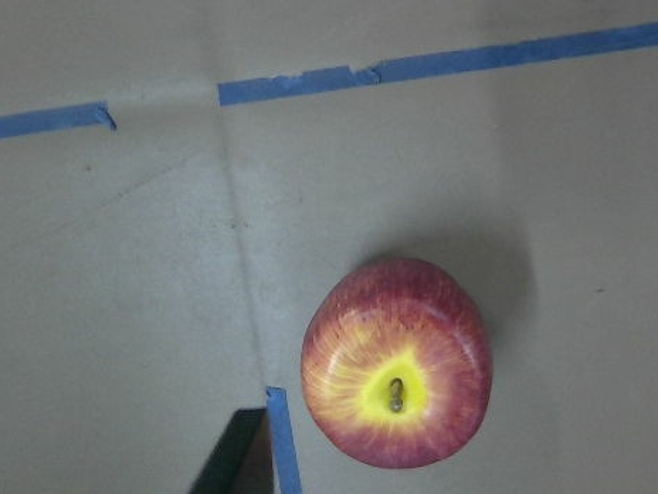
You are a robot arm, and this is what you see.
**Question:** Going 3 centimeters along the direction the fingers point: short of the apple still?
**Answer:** Yes.

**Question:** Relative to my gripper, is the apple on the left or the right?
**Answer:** left

